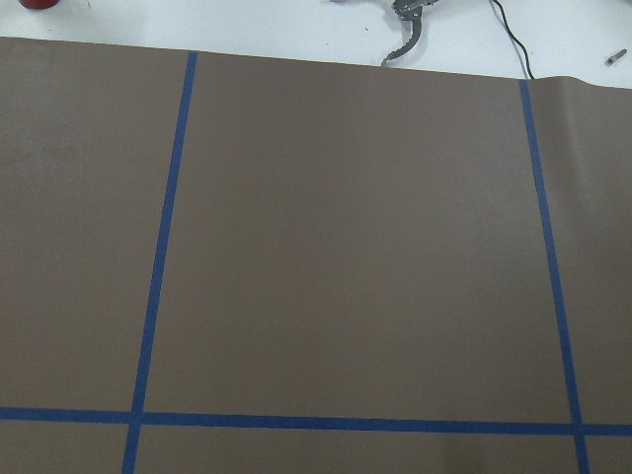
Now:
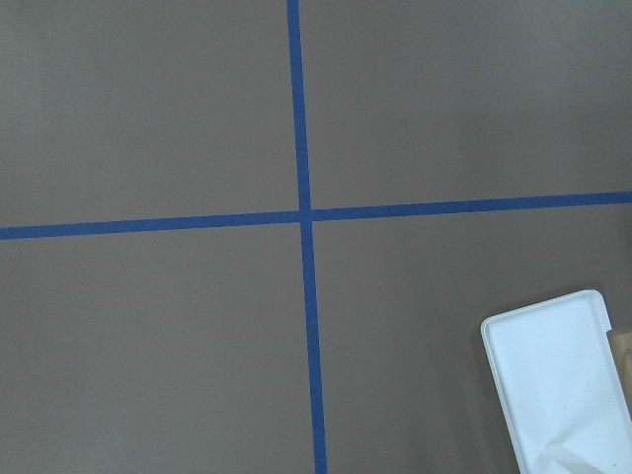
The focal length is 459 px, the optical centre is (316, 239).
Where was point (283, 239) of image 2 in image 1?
[108, 441]
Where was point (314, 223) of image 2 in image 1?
[143, 426]
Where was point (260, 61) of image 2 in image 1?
[125, 265]
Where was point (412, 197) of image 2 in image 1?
[244, 408]
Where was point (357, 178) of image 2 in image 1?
[194, 383]
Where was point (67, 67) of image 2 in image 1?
out of view
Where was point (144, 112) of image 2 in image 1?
[6, 300]
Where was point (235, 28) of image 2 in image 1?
[110, 234]
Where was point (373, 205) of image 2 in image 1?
[205, 413]
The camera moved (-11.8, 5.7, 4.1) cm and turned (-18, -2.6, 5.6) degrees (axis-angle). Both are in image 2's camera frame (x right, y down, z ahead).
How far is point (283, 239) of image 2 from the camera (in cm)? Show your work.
Same point in image 1: (108, 441)
Lens distortion: small
Without the rotation = (108, 441) rotated by (18, 2.6, -5.6) degrees = (161, 299)
Parallax in x = 161 - 283 = -122 px
Pixels from centre = 161 - 316 = -155 px
Depth = (focal length × move right - pixels from centre × move ahead) / parallax = (459 × (-11.8) - (-155) × 4.1) / (-122) = (-5416.2 - (-635.5)) / (-122) = -4780.7 / (-122) = 39.2 cm
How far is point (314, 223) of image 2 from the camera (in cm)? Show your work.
Same point in image 1: (143, 426)
Lens distortion: small
Without the rotation = (143, 426) rotated by (18, 2.6, -5.6) degrees = (189, 284)
Parallax in x = 189 - 314 = -125 px
Pixels from centre = 189 - 316 = -127 px
Depth = (focal length × move right - pixels from centre × move ahead) / parallax = (459 × (-11.8) - (-127) × 4.1) / (-125) = (-5416.2 - (-520.7)) / (-125) = -4895.5 / (-125) = 39.2 cm
